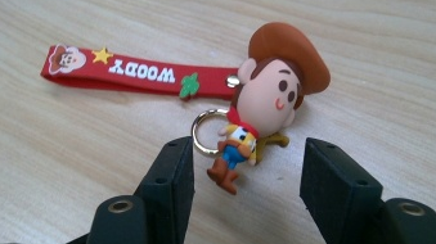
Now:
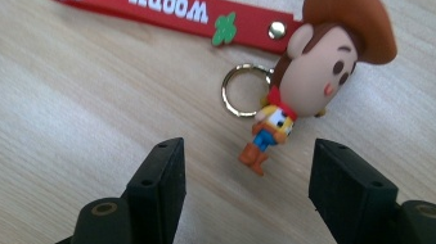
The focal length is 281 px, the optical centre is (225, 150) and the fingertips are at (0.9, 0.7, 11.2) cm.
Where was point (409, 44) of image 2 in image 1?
[345, 81]
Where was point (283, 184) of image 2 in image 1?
[262, 214]
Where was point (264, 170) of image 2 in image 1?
[237, 191]
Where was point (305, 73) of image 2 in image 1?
[256, 93]
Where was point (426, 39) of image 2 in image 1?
[358, 77]
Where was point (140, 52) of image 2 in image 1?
[118, 112]
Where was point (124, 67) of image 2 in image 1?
[103, 125]
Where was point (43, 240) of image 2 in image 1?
out of view
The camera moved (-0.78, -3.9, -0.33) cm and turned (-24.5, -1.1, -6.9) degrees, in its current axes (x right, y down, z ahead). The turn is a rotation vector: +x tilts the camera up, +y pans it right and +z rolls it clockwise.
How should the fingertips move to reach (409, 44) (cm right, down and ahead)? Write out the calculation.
Match in image 1: (345, 81)
Lens distortion: small
Corrected for the turn = (345, 81) rotated by (24.5, 1.1, 6.9) degrees = (397, -52)
Disparity in y = -52 − 44 = -96 px
Pixels from centre = -52 − 150 = -202 px
Depth = (focal length × move down − pixels from centre × move ahead) ÷ disparity = (281 × (-3.9) − (-202) × (-0.33)) ÷ (-96) = (-1095.9 − 66.66) ÷ (-96) = -1162.56 ÷ (-96) = 12.1 cm
Right of the camera = (x − centre x) × depth ÷ focal length = (409 − 225) × 12.1 ÷ 281 = 7.9 cm
Down from the camera = (y − centre y) × depth ÷ focal length = (44 − 150) × 12.1 ÷ 281 = -4.6 cm
Offset = (right, down, depth) − fingertips = (7.9, -4.6, 12.1) − (0.9, 0.7, 11.2) = (7.0, -5.3, 0.9) cm
Between the fingers? no
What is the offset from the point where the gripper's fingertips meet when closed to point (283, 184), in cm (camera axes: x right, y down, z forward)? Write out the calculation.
Match in image 1: (262, 214)
Lens distortion: small
Corrected for the turn = (262, 214) rotated by (24.5, 1.1, 6.9) degrees = (267, 97)
Disparity in y = 97 − 184 = -87 px
Pixels from centre = 97 − 150 = -53 px
Depth = (focal length × move down − pixels from centre × move ahead) ÷ disparity = (281 × (-3.9) − (-53) × (-0.33)) ÷ (-87) = (-1095.9 − 17.49) ÷ (-87) = -1113.39 ÷ (-87) = 12.8 cm
Right of the camera = (x − centre x) × depth ÷ focal length = (283 − 225) × 12.8 ÷ 281 = 2.6 cm
Down from the camera = (y − centre y) × depth ÷ focal length = (184 − 150) × 12.8 ÷ 281 = 1.5 cm
Offset = (right, down, depth) − fingertips = (2.6, 1.5, 12.8) − (0.9, 0.7, 11.2) = (1.7, 0.8, 1.6) cm
Between the fingers? maybe
